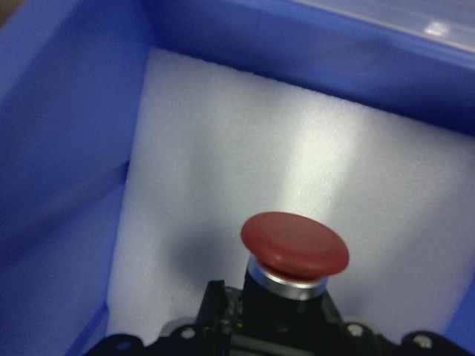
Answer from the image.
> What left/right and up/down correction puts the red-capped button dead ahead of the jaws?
right: 0.8 cm and up: 3.6 cm
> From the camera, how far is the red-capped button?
12.7 cm
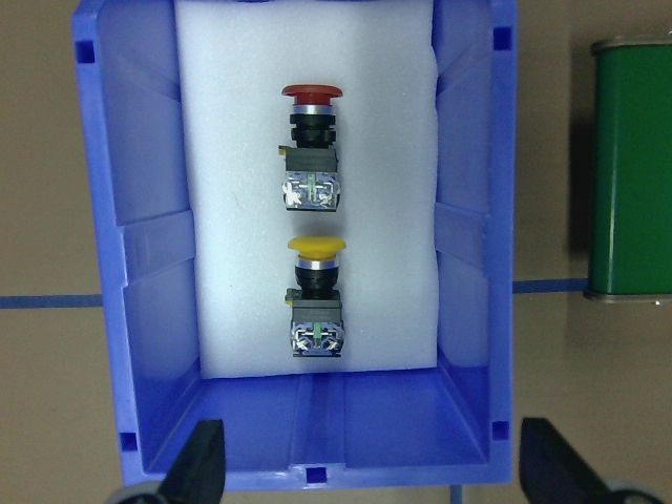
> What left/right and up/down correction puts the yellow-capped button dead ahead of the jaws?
left: 3.0 cm and up: 4.4 cm
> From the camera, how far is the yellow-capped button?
31.4 cm
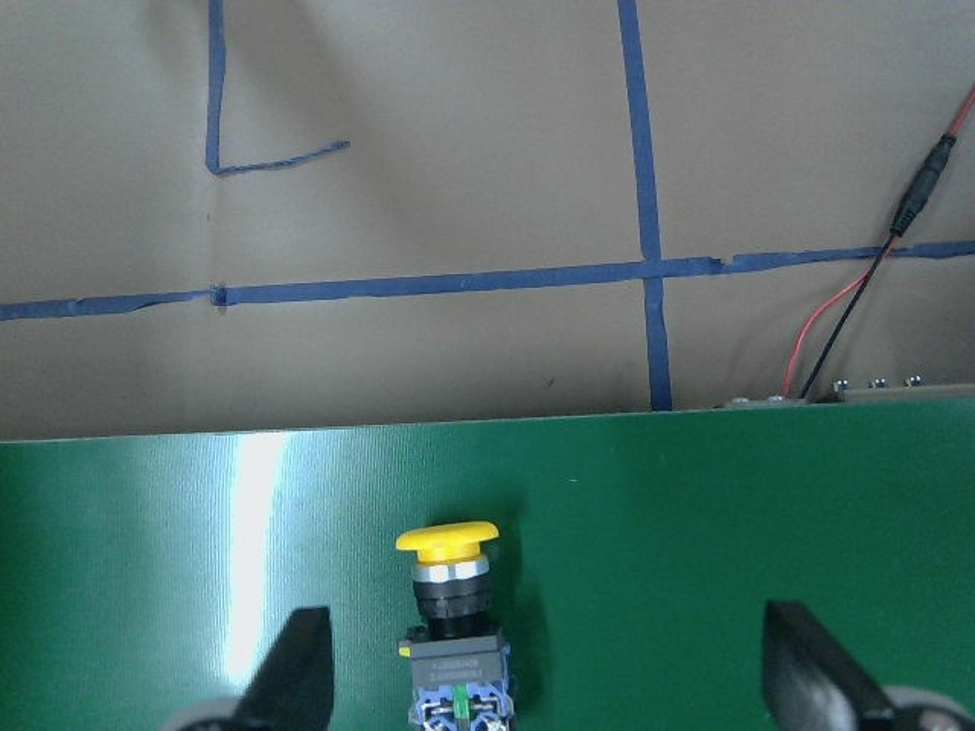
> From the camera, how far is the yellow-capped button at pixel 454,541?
26.7 cm
